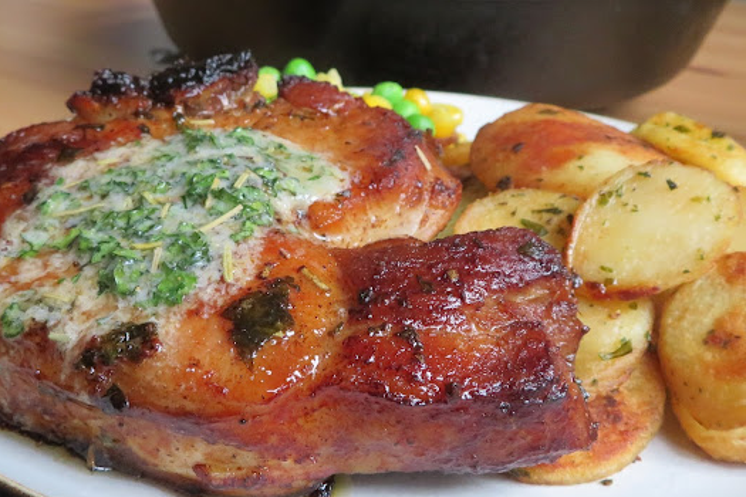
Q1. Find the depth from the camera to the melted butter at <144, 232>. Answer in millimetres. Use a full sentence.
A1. From where the picture was taken, the melted butter at <144, 232> is about 269 mm away.

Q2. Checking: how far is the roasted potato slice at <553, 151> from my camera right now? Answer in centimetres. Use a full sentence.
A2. The distance between the lens and the roasted potato slice at <553, 151> is 32.8 cm.

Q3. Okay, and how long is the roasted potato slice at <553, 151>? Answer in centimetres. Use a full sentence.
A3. Physically, the roasted potato slice at <553, 151> is about 4.9 cm in length.

